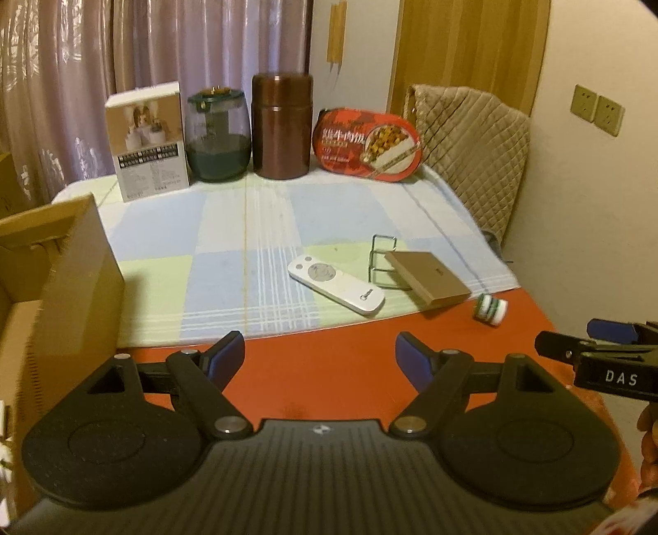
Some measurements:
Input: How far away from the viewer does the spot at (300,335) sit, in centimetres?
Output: 30.3 cm or so.
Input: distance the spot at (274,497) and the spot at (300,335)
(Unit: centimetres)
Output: Somewhere around 26.5 cm.
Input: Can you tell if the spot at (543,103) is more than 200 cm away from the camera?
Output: No
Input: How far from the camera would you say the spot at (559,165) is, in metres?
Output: Its depth is about 0.654 m.
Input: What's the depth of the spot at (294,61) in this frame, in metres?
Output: About 1.171 m from the camera.
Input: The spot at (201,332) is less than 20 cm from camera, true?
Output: No
